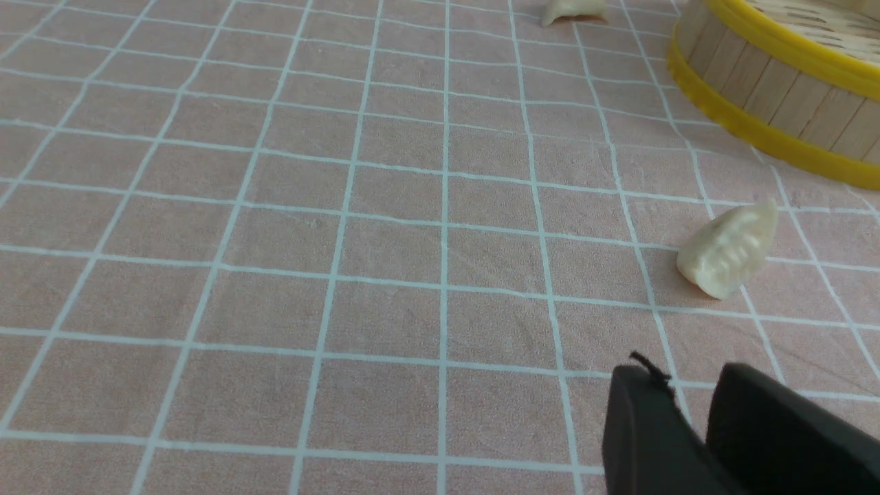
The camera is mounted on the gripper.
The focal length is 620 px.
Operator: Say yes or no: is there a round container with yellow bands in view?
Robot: Yes, a round container with yellow bands is in the upper right.
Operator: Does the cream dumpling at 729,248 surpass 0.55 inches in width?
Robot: Yes
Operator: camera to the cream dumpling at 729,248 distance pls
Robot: About 12.0 inches
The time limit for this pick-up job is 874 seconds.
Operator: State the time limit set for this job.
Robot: The time limit is 874 seconds.
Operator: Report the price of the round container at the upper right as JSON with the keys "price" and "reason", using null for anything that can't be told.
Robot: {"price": null, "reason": "The photo does not show what the container cost."}
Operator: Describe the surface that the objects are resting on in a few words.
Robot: Pinkish-brown surface with a pale blue grid
